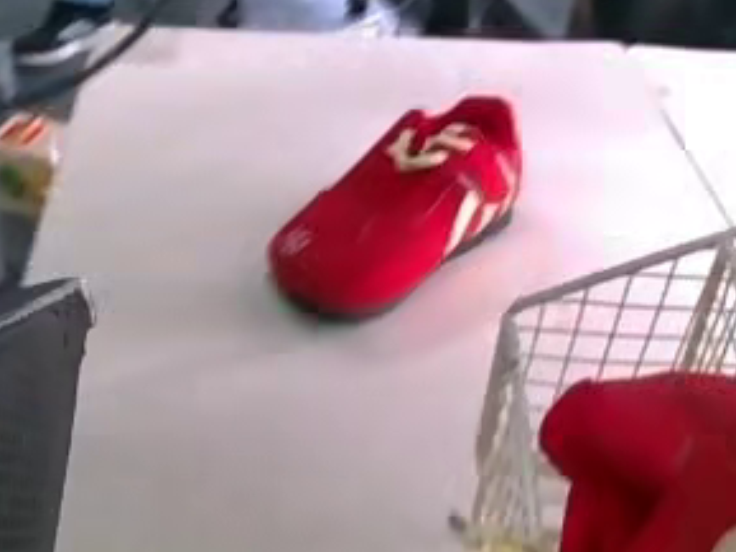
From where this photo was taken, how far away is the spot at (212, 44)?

Close to 67.6 centimeters.

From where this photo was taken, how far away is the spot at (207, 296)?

Close to 47.8 centimeters.

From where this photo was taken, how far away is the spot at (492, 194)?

Close to 49.6 centimeters.

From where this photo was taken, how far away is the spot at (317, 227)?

Close to 47.0 centimeters.

